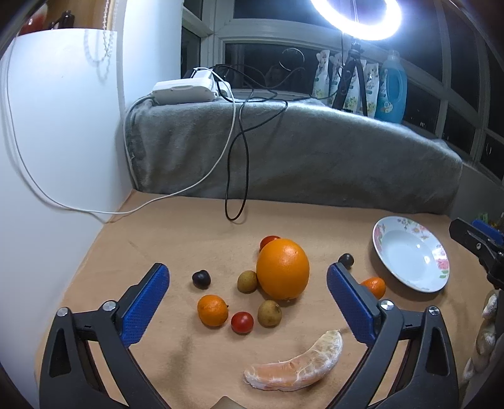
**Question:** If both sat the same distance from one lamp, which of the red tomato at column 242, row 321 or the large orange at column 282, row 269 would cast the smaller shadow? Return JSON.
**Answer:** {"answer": "the red tomato"}

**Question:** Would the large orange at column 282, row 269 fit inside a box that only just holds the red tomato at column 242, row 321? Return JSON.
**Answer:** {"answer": "no"}

